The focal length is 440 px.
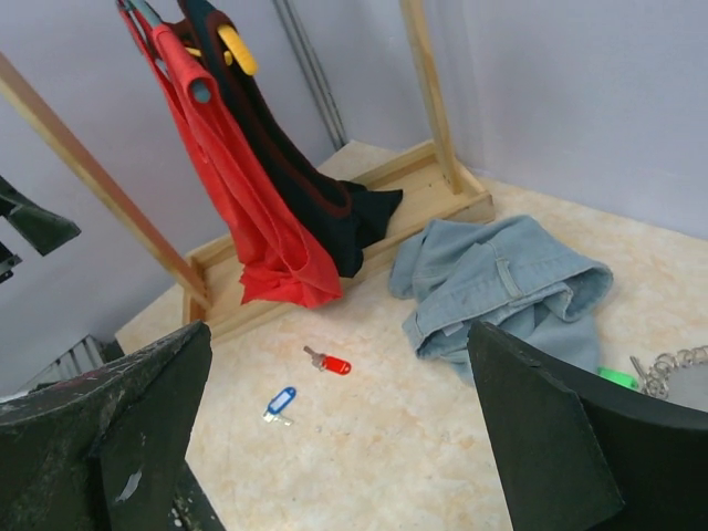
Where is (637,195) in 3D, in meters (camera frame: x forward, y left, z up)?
(0.625, -0.414, 0.108)

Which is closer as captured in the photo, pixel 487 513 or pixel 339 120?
pixel 487 513

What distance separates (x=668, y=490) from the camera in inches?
2.50

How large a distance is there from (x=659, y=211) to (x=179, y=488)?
78.6 centimetres

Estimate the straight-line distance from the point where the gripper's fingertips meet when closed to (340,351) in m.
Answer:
0.53

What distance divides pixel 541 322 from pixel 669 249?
0.22m

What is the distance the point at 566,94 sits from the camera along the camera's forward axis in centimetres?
60.4

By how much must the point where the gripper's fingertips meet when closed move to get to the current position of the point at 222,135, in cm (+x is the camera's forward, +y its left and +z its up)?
(32.6, 14.0, 16.7)

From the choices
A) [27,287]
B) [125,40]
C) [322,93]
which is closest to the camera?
[125,40]

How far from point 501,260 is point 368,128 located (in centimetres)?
57.8

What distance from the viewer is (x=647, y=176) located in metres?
0.59

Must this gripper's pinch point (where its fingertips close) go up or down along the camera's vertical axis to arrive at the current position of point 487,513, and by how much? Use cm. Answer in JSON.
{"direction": "down", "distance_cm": 24.0}

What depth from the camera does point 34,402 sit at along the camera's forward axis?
76 millimetres

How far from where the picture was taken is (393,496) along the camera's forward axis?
500 millimetres

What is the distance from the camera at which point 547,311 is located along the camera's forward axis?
0.57m

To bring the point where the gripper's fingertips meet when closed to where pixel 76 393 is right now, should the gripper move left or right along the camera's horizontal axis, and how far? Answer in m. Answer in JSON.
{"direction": "left", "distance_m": 0.048}

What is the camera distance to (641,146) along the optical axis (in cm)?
57.5

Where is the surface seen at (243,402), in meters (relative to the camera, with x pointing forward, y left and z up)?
(0.659, 0.167, -0.202)

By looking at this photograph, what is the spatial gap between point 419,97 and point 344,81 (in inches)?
8.74

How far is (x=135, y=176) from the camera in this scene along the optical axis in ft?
2.75

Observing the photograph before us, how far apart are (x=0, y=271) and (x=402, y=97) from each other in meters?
0.71

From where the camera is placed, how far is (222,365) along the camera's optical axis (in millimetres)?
723

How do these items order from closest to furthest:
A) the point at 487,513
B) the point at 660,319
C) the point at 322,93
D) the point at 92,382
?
1. the point at 92,382
2. the point at 487,513
3. the point at 660,319
4. the point at 322,93

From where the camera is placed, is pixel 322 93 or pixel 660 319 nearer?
pixel 660 319

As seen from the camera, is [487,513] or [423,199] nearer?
[487,513]

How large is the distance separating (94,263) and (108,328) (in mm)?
155

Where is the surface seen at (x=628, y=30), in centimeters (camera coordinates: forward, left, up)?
(49.5, -31.8, 27.6)
